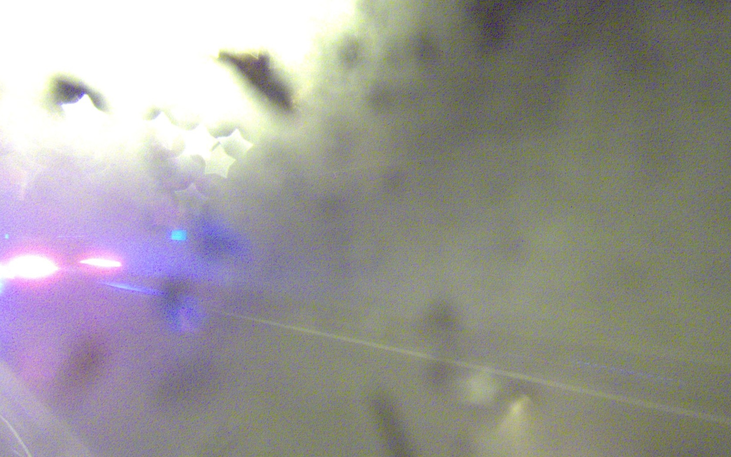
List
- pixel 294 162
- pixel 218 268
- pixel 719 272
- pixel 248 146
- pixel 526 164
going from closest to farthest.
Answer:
pixel 719 272, pixel 526 164, pixel 294 162, pixel 248 146, pixel 218 268

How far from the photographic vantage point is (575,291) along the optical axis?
5.61m

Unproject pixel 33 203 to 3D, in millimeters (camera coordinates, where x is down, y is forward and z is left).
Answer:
(-1325, 24434, 18487)

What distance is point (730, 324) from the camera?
4.57m

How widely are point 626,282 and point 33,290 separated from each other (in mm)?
8895

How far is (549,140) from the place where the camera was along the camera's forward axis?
5.90 metres

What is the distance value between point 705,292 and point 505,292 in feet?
7.38

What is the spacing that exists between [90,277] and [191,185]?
5355 mm

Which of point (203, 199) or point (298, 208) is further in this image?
point (203, 199)

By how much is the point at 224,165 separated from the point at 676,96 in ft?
31.6

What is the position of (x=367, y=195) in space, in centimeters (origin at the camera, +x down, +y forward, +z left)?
(-61, 817, -3)

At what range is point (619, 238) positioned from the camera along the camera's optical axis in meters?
5.41

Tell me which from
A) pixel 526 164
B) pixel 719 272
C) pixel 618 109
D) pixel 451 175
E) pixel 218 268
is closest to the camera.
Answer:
pixel 719 272

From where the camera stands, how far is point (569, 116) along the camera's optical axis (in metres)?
5.70

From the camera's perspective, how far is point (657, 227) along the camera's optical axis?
200 inches

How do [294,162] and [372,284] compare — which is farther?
[294,162]

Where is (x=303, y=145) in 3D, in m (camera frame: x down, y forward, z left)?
(-1.71, 9.22, 1.31)

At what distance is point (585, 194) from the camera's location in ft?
18.5

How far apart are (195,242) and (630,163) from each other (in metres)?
10.9

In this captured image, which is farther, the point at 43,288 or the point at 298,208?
the point at 298,208

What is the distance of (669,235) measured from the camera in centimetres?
499

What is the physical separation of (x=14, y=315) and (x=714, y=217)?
11259 millimetres

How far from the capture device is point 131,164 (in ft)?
49.1
